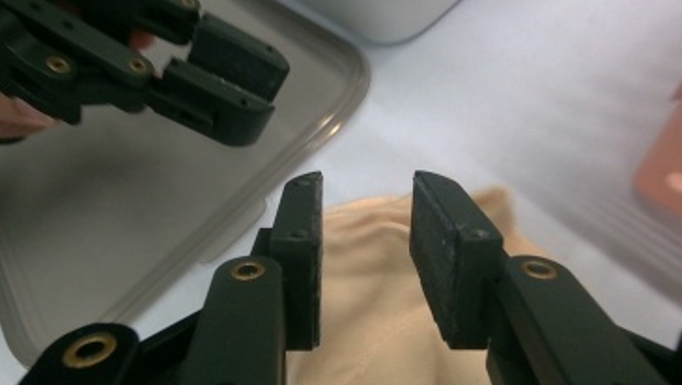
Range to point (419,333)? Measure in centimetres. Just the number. 15.7
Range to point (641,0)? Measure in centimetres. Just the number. 20.5
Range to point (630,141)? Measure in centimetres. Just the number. 17.4
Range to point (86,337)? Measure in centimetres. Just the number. 5.9
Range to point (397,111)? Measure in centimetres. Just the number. 21.1
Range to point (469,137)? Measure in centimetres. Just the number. 19.4
